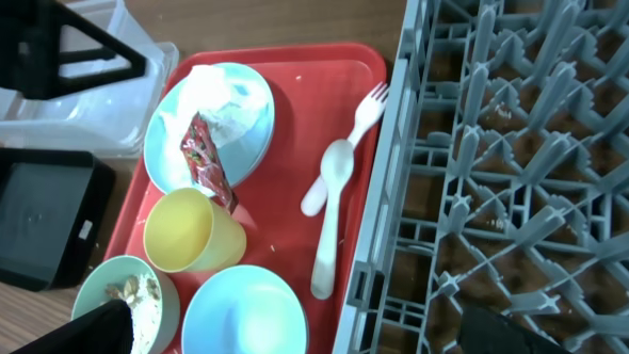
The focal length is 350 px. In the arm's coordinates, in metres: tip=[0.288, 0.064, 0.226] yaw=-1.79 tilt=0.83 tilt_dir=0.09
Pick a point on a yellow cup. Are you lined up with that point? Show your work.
Yellow cup: pixel (195, 236)
Spot straight below the gripper: (378, 318)
Error right in the image ≈ -0.178 m
Error up in the image ≈ 0.078 m
Image right, in the arm's axes = (cos(yaw), sin(yaw)) = (cos(-1.79), sin(-1.79)) = (-0.217, -0.976)
Image up, in the arm's axes = (-sin(yaw), cos(yaw)) = (0.976, -0.217)
Move = error right * image right + error up * image up = -0.178 * (-0.217, -0.976) + 0.078 * (0.976, -0.217) = (0.115, 0.157) m
Goal = tip + move = (0.288, 0.064) + (0.115, 0.157) = (0.403, 0.221) m
Distance to move = sqrt(0.115^2 + 0.157^2) = 0.195 m
Lined up (within 0.02 m)? 0.195 >= 0.02, so no
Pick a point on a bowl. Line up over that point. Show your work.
Bowl: pixel (122, 267)
Spot straight below the gripper: (378, 318)
Error right in the image ≈ -0.277 m
Error up in the image ≈ 0.051 m
Image right, in the arm's axes = (cos(yaw), sin(yaw)) = (cos(-1.79), sin(-1.79)) = (-0.217, -0.976)
Image up, in the arm's axes = (-sin(yaw), cos(yaw)) = (0.976, -0.217)
Move = error right * image right + error up * image up = -0.277 * (-0.217, -0.976) + 0.051 * (0.976, -0.217) = (0.110, 0.259) m
Goal = tip + move = (0.288, 0.064) + (0.110, 0.259) = (0.398, 0.323) m
Distance to move = sqrt(0.110^2 + 0.259^2) = 0.281 m
Lined up before the move (within 0.02 m)? 0.281 >= 0.02, so no
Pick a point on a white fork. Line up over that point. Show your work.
White fork: pixel (373, 105)
Spot straight below the gripper: (378, 318)
Error right in the image ≈ 0.011 m
Error up in the image ≈ 0.203 m
Image right, in the arm's axes = (cos(yaw), sin(yaw)) = (cos(-1.79), sin(-1.79)) = (-0.217, -0.976)
Image up, in the arm's axes = (-sin(yaw), cos(yaw)) = (0.976, -0.217)
Move = error right * image right + error up * image up = 0.011 * (-0.217, -0.976) + 0.203 * (0.976, -0.217) = (0.196, -0.055) m
Goal = tip + move = (0.288, 0.064) + (0.196, -0.055) = (0.484, 0.009) m
Distance to move = sqrt(0.196^2 + (-0.055)^2) = 0.204 m
Lined up before the move (within 0.02 m)? 0.204 >= 0.02, so no
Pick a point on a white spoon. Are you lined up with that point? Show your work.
White spoon: pixel (337, 163)
Spot straight below the gripper: (378, 318)
Error right in the image ≈ -0.029 m
Error up in the image ≈ 0.145 m
Image right, in the arm's axes = (cos(yaw), sin(yaw)) = (cos(-1.79), sin(-1.79)) = (-0.217, -0.976)
Image up, in the arm's axes = (-sin(yaw), cos(yaw)) = (0.976, -0.217)
Move = error right * image right + error up * image up = -0.029 * (-0.217, -0.976) + 0.145 * (0.976, -0.217) = (0.148, -0.003) m
Goal = tip + move = (0.288, 0.064) + (0.148, -0.003) = (0.436, 0.061) m
Distance to move = sqrt(0.148^2 + (-0.003)^2) = 0.148 m
Lined up (within 0.02 m)? 0.148 >= 0.02, so no
